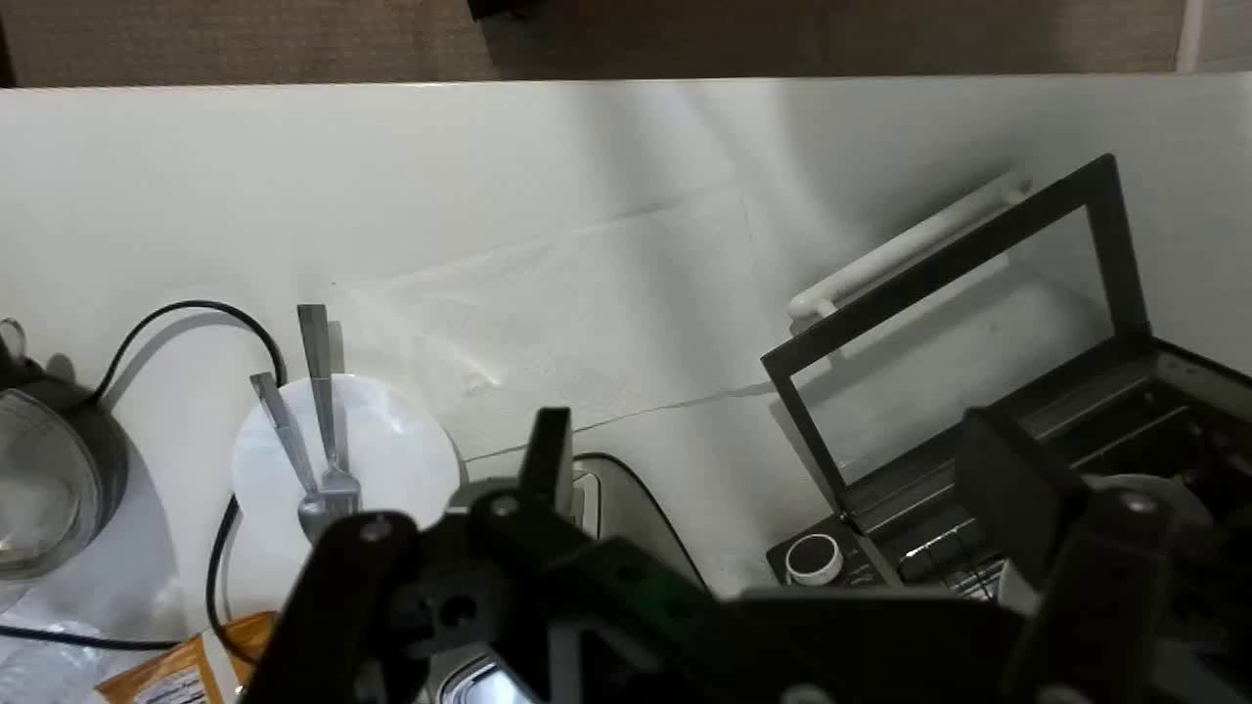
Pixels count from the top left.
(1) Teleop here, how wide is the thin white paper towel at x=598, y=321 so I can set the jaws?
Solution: 14.8 cm
